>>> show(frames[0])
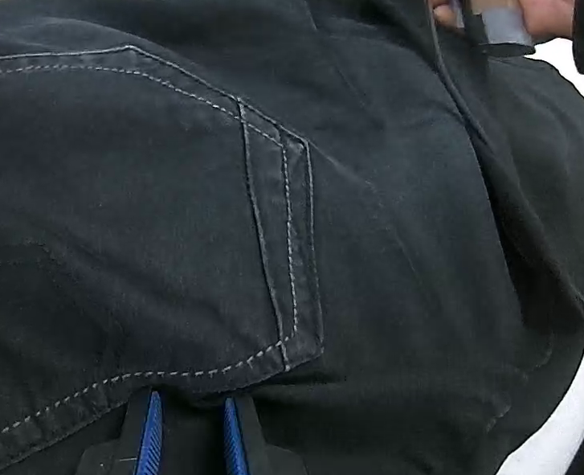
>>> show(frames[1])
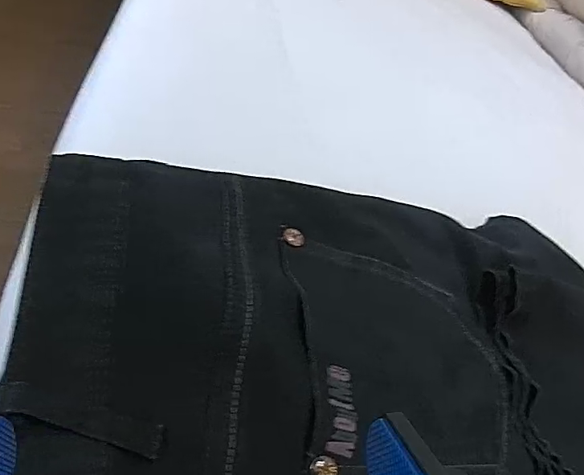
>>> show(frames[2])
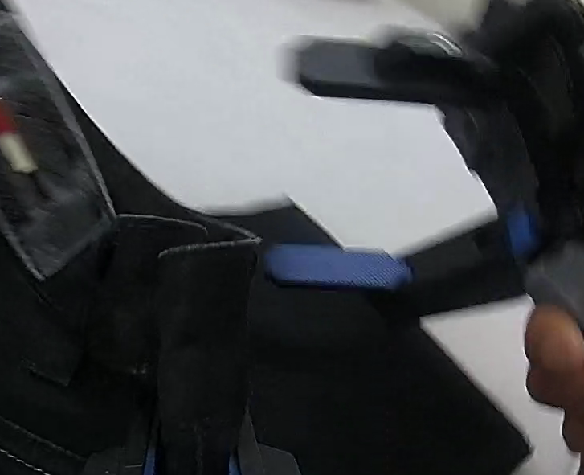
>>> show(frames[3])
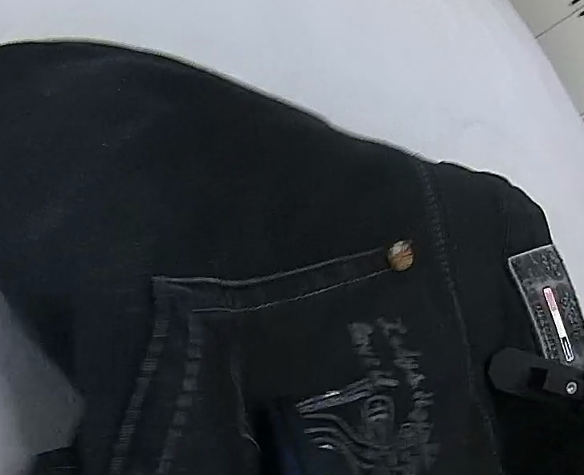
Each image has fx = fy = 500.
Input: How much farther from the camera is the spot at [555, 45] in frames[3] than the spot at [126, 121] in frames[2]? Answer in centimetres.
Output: 150.4cm.
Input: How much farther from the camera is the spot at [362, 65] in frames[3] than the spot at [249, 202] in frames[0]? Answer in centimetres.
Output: 21.1cm.
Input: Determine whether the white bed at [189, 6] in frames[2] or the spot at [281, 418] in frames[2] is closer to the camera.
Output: The spot at [281, 418] in frames[2].
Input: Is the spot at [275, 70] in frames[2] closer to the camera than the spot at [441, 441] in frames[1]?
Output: Nope.
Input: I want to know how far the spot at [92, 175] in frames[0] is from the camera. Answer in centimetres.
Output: 11.0cm.
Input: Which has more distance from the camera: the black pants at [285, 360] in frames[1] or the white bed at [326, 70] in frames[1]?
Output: The white bed.
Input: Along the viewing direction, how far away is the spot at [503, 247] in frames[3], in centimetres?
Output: 23.6cm.
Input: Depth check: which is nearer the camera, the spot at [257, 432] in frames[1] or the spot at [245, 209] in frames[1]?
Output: The spot at [257, 432] in frames[1].
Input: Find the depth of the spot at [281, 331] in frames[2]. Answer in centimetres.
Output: 29.9cm.
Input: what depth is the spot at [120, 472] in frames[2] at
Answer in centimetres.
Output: 8.2cm.
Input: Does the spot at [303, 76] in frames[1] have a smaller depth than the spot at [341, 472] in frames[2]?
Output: Nope.
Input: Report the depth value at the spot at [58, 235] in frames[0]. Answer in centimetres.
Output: 10.1cm.
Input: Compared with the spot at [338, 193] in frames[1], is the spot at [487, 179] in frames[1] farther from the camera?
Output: Yep.
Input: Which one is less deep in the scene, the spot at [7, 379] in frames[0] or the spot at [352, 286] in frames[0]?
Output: The spot at [7, 379] in frames[0].
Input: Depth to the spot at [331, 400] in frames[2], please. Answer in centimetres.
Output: 28.3cm.
